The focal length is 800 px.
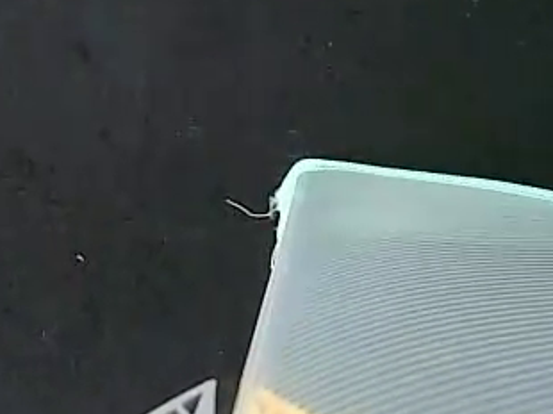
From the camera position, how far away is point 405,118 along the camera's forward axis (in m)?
0.266

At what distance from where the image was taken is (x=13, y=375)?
26.8 centimetres

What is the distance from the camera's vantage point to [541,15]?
266 millimetres

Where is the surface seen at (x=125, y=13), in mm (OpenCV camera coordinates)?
(-51, -66, 284)

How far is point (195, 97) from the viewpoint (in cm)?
27.6

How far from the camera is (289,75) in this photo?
27.3 cm

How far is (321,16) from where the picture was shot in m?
0.275

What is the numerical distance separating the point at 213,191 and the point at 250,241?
2.1cm

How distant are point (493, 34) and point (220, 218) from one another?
107 mm

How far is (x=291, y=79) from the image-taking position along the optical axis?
10.75 inches

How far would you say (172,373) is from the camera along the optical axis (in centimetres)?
26.2

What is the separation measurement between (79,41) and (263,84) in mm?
66

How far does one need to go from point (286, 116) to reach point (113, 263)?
0.076m

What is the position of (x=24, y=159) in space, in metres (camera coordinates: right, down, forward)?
(-0.086, -0.016, 0.280)
